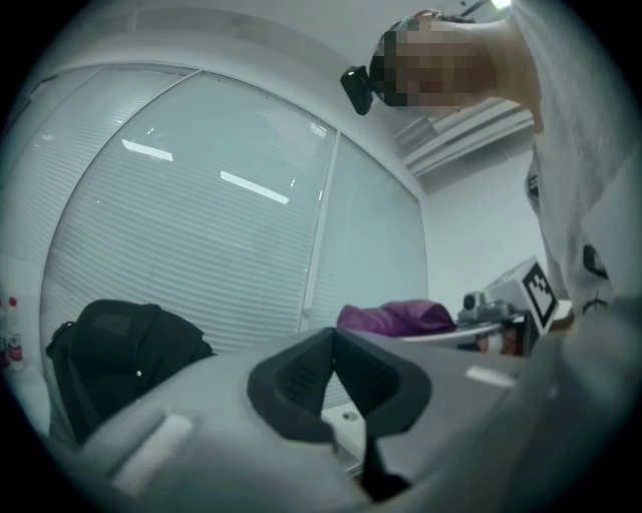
Along the camera's viewing axis, the point at (371, 184) is 101.6 centimetres out.
The distance between the lens and the point at (457, 185) is 132.0 centimetres.
Between the point at (271, 137) and the point at (351, 131), the one that lies farther from the camera is the point at (351, 131).
The estimated distance from the point at (257, 354) to the point at (351, 131) is 148.5 centimetres.
